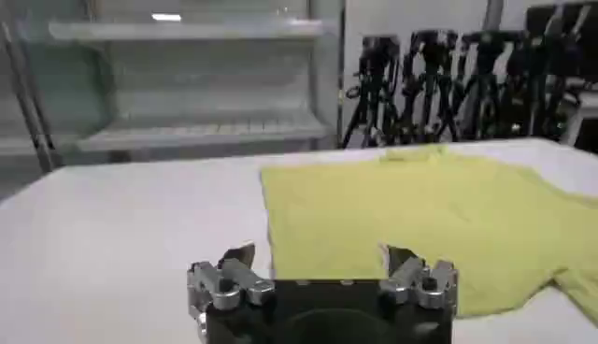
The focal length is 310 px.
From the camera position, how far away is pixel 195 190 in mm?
554

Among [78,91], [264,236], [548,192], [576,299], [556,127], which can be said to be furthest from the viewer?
[556,127]

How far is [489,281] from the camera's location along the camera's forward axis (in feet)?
1.074

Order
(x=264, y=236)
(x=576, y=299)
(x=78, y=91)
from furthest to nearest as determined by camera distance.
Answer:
(x=78, y=91), (x=264, y=236), (x=576, y=299)

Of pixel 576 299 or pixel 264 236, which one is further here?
pixel 264 236

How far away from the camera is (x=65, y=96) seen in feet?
3.463

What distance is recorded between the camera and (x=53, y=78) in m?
0.994

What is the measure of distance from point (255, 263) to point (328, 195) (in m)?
0.201

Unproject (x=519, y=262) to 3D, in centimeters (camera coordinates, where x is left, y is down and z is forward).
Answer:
(-25.7, 10.1, 35.7)

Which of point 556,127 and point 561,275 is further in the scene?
point 556,127

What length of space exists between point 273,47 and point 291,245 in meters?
1.220

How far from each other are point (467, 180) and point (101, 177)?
2.340 feet

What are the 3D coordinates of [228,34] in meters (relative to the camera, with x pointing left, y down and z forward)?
(0.237, -0.469, 1.016)

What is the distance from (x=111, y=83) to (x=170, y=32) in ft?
1.833

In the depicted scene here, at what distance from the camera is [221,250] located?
39.1cm

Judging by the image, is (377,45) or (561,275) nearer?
(561,275)

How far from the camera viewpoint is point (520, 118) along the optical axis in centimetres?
143.3

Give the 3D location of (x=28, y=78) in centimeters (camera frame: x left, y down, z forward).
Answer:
(79.2, -28.3, 89.4)

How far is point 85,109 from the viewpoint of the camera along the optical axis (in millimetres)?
1171

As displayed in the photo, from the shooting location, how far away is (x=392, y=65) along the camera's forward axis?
3.800 feet

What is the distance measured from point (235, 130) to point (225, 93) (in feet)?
1.152

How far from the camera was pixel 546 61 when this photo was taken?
1391 millimetres

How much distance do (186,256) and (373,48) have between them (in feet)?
3.851
